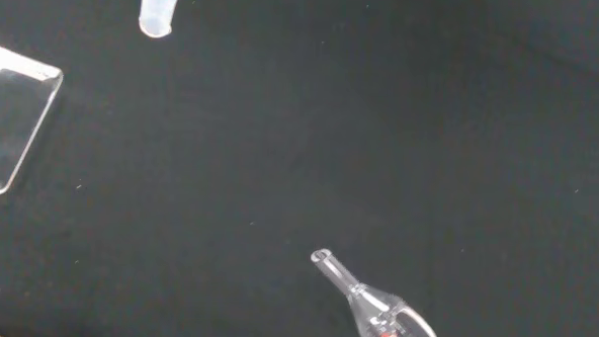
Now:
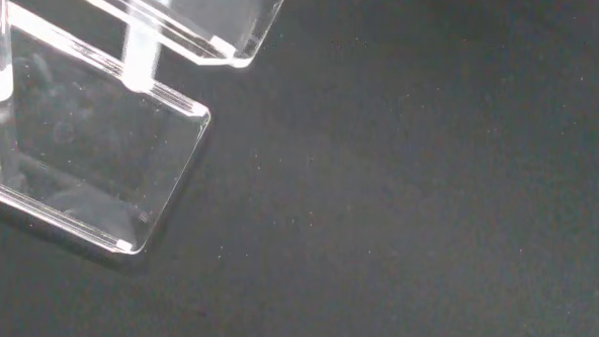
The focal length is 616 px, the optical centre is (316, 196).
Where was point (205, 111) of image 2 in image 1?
[58, 73]
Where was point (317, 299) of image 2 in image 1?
[176, 216]
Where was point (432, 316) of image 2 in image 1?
[285, 221]
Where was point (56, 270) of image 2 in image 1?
out of view
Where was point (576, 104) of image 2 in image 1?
[405, 46]
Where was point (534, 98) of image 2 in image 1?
[366, 44]
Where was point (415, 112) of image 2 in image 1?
[256, 63]
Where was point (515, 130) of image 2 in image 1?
[350, 70]
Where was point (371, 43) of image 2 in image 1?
[210, 10]
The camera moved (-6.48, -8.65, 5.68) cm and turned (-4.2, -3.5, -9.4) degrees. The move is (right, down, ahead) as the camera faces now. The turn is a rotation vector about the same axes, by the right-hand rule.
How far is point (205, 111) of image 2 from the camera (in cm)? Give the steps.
Match in image 1: (58, 73)
Lens distortion: small
With the camera's turn undone = (58, 73) rotated by (4.2, 3.5, 9.4) degrees = (123, -9)
Disparity in y = -9 - 111 = -120 px
Pixels from centre = -9 - 196 = -205 px
Depth = (focal length * move down - pixels from centre * move ahead) / disparity = (616 * (-8.65) - (-205) * 5.68) / (-120) = (-5328.4 - (-1164.4)) / (-120) = -4164 / (-120) = 34.7 cm
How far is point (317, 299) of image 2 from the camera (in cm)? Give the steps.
Match in image 1: (176, 216)
Lens distortion: small
With the camera's turn undone = (176, 216) rotated by (4.2, 3.5, 9.4) degrees = (217, 151)
Disparity in y = 151 - 299 = -148 px
Pixels from centre = 151 - 196 = -45 px
Depth = (focal length * move down - pixels from centre * move ahead) / disparity = (616 * (-8.65) - (-45) * 5.68) / (-148) = (-5328.4 - (-255.6)) / (-148) = -5072.8 / (-148) = 34.3 cm
